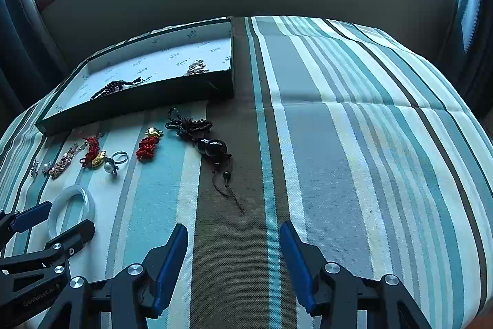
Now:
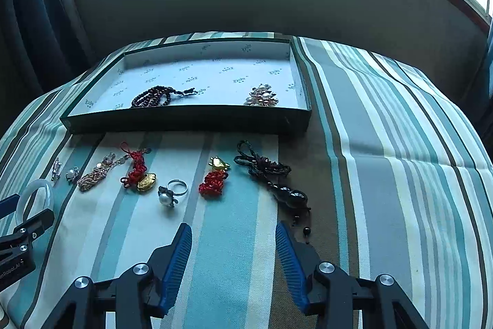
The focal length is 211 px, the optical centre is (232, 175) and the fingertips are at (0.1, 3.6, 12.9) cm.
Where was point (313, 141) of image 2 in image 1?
[241, 98]
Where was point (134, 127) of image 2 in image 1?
[93, 119]
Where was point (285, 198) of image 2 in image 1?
[205, 148]
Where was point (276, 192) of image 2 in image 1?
[199, 145]
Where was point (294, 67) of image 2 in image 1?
[231, 40]
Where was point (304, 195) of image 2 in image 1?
[222, 143]
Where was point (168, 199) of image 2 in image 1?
[111, 167]
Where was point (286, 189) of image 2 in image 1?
[205, 140]
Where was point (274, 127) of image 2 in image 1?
[202, 93]
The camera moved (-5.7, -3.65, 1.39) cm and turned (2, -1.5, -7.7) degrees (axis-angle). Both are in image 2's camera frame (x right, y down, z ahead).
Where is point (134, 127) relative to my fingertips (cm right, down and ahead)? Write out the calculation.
Same point in image 1: (93, 119)
Lens distortion: too large to triangulate
Depth ≈ 22.7 cm
Right of the camera ≈ -11.7 cm
Down from the camera ≈ -5.7 cm
Offset = (right, down, depth) − fingertips = (-11.7, -5.7, 22.7) − (0.1, 3.6, 12.9) = (-11.8, -9.3, 9.8) cm
Between the fingers? no
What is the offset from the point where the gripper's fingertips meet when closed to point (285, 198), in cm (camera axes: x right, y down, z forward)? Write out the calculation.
Same point in image 1: (205, 148)
Lens distortion: small
Without the rotation = (205, 148) rotated by (-2, 1.5, 7.7) degrees = (214, 153)
Shift in x = 214 − 285 = -71 px
Pixels from centre = 214 − 232 = -18 px
Depth = (focal length × move right − pixels from centre × move ahead) ÷ shift = (211 × (-5.7) − (-18) × 1.39) ÷ (-71) = (-1202.7 − (-25.02)) ÷ (-71) = -1177.68 ÷ (-71) = 16.6 cm
Right of the camera = (x − centre x) × depth ÷ focal length = (285 − 232) × 16.6 ÷ 211 = 4.2 cm
Down from the camera = (y − centre y) × depth ÷ focal length = (198 − 175) × 16.6 ÷ 211 = 1.8 cm
Offset = (right, down, depth) − fingertips = (4.2, 1.8, 16.6) − (0.1, 3.6, 12.9) = (4.1, -1.8, 3.7) cm
Between the fingers? no
